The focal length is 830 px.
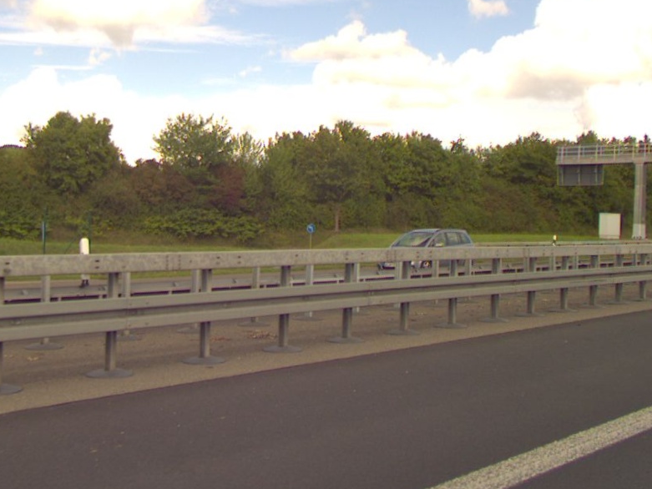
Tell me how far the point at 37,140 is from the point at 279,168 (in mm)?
23070

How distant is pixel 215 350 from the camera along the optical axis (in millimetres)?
9529

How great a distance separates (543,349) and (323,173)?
154 feet

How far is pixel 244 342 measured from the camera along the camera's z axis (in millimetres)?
10957

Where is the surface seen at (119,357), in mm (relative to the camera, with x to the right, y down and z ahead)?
(-2367, 1254, 9286)

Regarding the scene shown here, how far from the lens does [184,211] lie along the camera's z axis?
72.3 meters

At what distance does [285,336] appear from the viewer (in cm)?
1047

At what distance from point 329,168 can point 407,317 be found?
42631 mm

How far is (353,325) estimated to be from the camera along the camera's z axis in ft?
43.4

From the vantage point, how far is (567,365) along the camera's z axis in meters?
9.61

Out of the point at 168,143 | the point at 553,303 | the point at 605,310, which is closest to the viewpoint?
the point at 605,310

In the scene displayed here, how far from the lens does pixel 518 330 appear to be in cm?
1282

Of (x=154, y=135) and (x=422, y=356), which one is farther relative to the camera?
(x=154, y=135)

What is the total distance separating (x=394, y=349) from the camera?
33.9ft

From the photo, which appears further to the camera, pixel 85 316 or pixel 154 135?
pixel 154 135

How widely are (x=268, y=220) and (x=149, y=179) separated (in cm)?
1251

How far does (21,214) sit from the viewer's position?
64.9 m

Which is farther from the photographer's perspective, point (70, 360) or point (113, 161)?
point (113, 161)

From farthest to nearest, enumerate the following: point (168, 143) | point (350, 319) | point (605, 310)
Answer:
point (168, 143), point (605, 310), point (350, 319)

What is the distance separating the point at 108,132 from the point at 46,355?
64581mm

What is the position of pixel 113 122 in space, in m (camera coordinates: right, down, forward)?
(-18.69, -10.42, 70.97)

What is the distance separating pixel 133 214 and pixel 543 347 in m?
63.1

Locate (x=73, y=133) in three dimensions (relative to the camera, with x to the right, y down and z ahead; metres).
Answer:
(-21.85, -9.25, 69.26)
